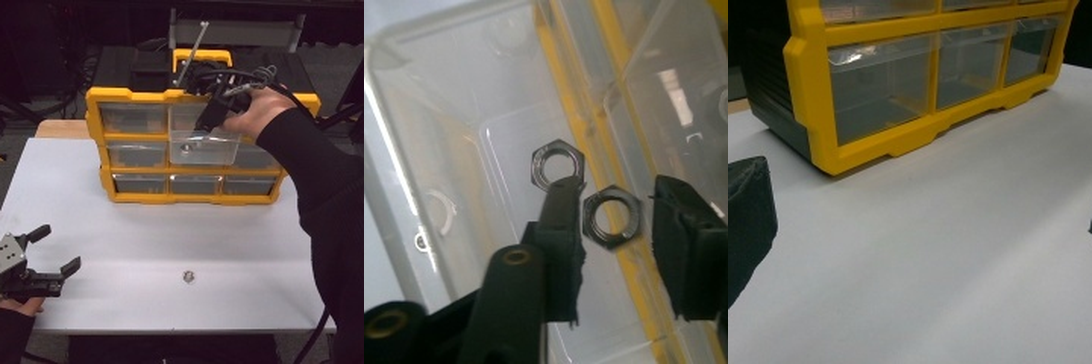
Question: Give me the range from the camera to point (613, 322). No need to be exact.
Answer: I'd say 35 centimetres.

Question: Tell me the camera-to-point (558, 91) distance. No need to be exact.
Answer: Somewhere near 35 centimetres.

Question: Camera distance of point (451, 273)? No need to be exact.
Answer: Somewhere near 36 centimetres.

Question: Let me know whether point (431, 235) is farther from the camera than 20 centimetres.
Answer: Yes.

